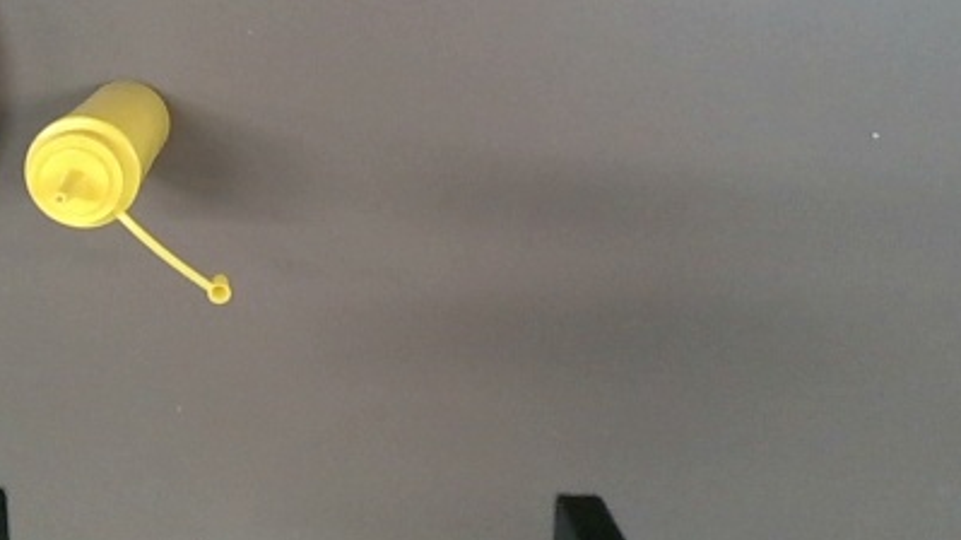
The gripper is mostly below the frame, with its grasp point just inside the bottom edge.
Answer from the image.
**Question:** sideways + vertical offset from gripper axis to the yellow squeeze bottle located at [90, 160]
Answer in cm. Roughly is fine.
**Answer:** The in-plane displacement from the gripper axis to the yellow squeeze bottle located at [90, 160] amounts to 9cm left and 4cm up.

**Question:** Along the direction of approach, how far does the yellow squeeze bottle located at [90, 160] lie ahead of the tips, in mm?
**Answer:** 220mm or so.

